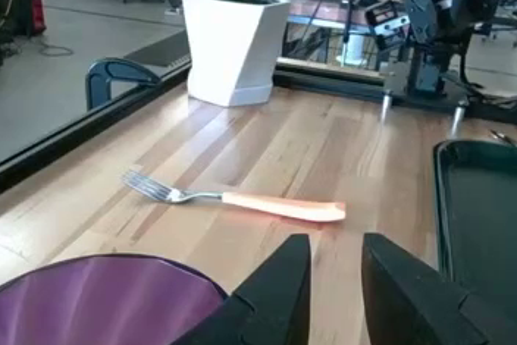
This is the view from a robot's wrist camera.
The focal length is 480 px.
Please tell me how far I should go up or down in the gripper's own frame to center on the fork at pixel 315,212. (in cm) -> 11.8 cm down
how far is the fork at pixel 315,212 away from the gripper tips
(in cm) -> Roughly 30.7 cm
